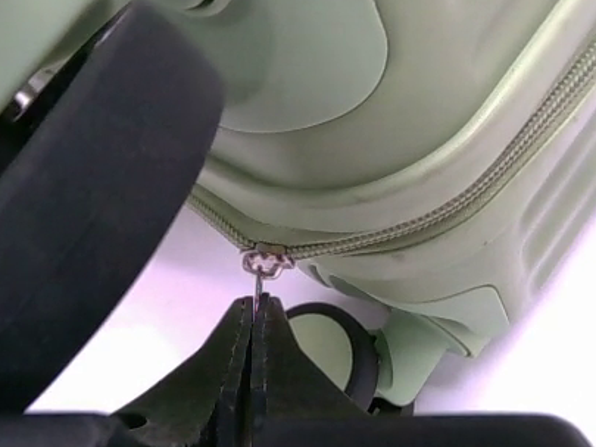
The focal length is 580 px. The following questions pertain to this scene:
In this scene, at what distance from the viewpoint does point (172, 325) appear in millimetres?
320

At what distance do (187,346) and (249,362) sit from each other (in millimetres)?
216

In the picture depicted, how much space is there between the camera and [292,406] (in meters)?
0.081

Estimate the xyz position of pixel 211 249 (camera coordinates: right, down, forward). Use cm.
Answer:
(-5.0, 1.5, 33.4)

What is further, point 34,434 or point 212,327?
point 212,327

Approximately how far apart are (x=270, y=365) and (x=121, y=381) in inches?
9.66

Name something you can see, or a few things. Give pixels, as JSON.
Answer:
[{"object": "large black wheel", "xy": [56, 219]}]

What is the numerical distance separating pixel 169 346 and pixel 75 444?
29.3 cm

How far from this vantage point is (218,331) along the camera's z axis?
11.9 centimetres

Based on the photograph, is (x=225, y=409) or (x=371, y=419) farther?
(x=225, y=409)

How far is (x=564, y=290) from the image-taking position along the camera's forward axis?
9.34 inches

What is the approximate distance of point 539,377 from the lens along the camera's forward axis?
22.5 centimetres

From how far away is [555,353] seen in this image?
226mm

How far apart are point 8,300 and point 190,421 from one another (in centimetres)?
2.8

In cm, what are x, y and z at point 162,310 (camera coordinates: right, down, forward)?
(-7.7, 5.0, 32.9)

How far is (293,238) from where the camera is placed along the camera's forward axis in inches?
5.66

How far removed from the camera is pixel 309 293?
282mm
